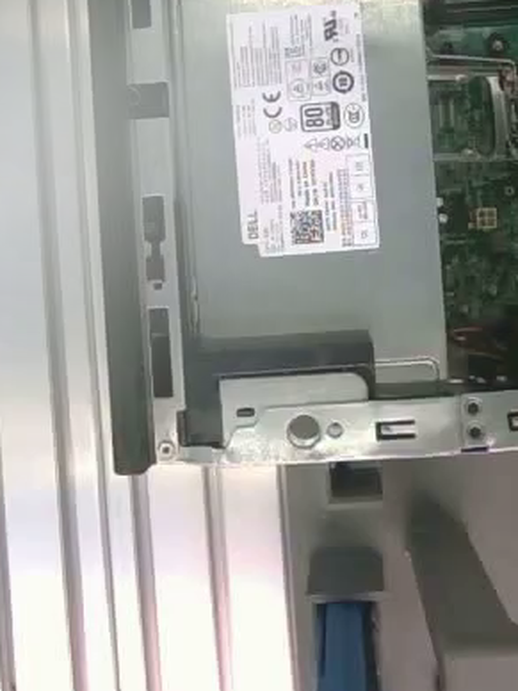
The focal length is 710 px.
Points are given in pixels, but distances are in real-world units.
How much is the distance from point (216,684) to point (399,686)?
9.8 centimetres
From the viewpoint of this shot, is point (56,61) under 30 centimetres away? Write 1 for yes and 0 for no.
0
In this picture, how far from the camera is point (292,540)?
38.5 centimetres
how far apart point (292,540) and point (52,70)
28.6 centimetres
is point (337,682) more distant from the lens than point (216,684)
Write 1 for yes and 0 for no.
0
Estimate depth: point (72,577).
40.5 centimetres
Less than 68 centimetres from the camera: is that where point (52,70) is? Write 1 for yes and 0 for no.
1
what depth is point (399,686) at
38.1 centimetres
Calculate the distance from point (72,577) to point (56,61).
28.2 centimetres
